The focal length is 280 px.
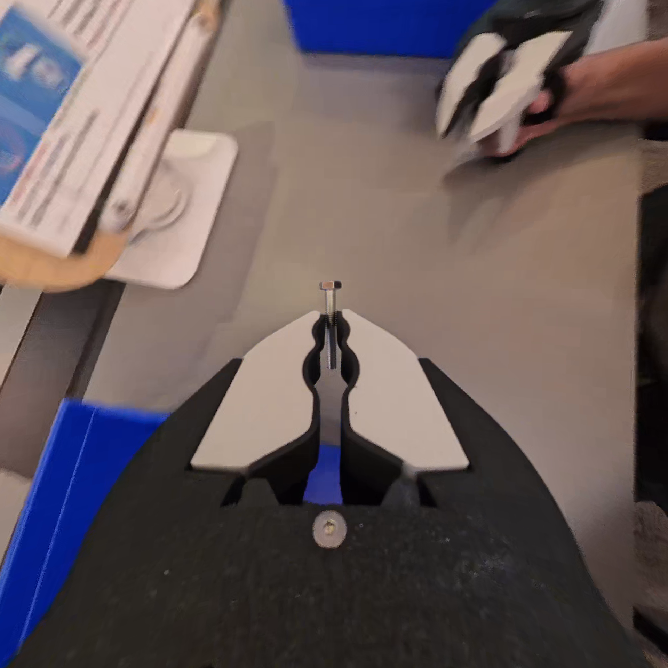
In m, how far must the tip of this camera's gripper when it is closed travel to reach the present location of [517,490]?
0.103

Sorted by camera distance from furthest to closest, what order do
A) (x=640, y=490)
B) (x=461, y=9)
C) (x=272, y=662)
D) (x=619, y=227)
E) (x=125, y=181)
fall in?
1. (x=640, y=490)
2. (x=461, y=9)
3. (x=619, y=227)
4. (x=125, y=181)
5. (x=272, y=662)

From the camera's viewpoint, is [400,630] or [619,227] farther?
[619,227]

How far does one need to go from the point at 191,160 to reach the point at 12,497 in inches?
18.20

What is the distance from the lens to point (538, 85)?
0.659 ft

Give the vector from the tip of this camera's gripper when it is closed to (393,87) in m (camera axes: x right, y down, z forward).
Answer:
(0.081, -0.322, 0.234)

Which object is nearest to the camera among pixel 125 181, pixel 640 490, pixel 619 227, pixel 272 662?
pixel 272 662

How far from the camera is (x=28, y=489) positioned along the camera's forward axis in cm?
31.8

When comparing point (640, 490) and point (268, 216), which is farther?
point (640, 490)

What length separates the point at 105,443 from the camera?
0.847ft

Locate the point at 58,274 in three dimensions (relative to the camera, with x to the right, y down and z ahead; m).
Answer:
(-0.203, -0.044, 0.206)

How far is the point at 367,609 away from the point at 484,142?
0.391m

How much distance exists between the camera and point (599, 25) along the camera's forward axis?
14.05 inches

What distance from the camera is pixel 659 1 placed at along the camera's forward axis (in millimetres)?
1155

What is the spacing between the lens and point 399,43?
371 mm

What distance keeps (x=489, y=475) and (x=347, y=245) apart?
30.8 cm

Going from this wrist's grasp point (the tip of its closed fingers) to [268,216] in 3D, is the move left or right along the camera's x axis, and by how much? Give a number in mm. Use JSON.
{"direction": "left", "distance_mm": 83}

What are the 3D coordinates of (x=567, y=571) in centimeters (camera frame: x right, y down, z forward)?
(3.9, 4.0, 4.7)

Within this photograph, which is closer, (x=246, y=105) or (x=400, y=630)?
(x=400, y=630)

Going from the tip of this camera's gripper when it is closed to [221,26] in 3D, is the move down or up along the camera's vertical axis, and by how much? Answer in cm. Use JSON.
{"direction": "up", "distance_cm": 47.3}

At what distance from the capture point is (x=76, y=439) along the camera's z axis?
23.5 centimetres

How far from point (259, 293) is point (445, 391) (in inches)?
11.40

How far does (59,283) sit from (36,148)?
9.1 cm

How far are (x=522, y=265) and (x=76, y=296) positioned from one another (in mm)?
547

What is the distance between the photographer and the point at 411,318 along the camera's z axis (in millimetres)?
308

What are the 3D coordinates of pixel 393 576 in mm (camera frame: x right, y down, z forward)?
(9, 38, 43)

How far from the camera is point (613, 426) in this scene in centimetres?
26.3
